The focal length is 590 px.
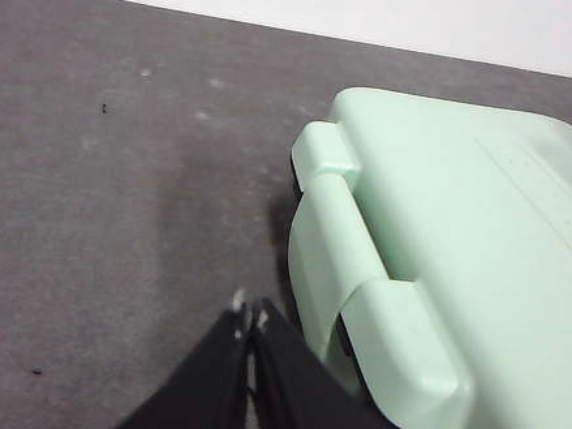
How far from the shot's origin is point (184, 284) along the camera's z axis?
30.6 centimetres

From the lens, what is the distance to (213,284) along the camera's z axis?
31.2 cm

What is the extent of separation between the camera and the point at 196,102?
48.1cm

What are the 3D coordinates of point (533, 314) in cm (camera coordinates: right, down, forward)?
(8.3, 3.4, 20.9)

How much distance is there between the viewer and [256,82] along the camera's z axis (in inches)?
21.46

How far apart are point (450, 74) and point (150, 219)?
1.561ft

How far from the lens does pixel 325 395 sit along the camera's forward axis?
0.084 m

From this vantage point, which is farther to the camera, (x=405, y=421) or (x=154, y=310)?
(x=154, y=310)

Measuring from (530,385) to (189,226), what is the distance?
21.2 centimetres

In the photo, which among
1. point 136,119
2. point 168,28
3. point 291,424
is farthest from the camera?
point 168,28

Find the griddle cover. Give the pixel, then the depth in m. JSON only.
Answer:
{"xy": [476, 256], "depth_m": 0.230}

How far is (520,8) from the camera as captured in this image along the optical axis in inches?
29.42

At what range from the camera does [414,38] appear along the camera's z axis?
74.7cm

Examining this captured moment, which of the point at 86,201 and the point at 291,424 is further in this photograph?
the point at 86,201

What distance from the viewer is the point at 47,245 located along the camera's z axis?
30.3cm

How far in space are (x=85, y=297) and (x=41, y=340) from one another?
3.1 centimetres

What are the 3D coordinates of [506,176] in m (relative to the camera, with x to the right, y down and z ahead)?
(0.106, -0.019, 0.292)

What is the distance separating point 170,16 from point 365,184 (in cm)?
45.2
